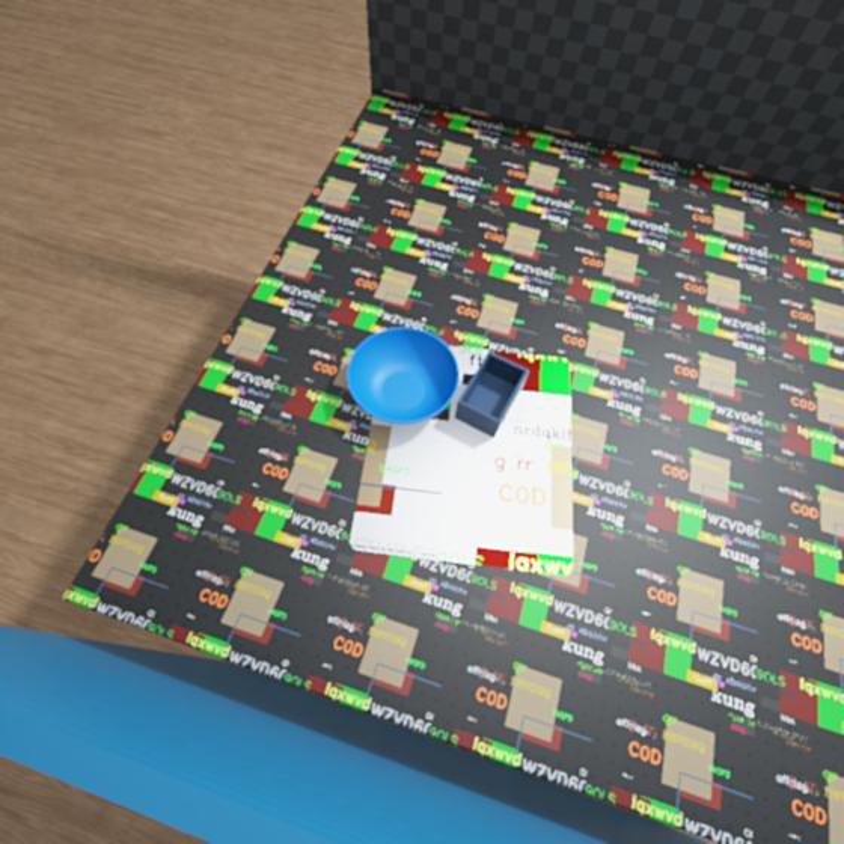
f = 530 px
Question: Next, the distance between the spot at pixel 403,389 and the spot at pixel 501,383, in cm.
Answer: 15.9

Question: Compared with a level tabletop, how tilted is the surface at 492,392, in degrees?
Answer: 0

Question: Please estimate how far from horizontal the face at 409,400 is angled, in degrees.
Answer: 1

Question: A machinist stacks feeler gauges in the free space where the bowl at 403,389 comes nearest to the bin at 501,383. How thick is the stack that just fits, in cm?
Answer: 0.8

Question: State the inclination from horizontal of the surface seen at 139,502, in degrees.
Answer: 0

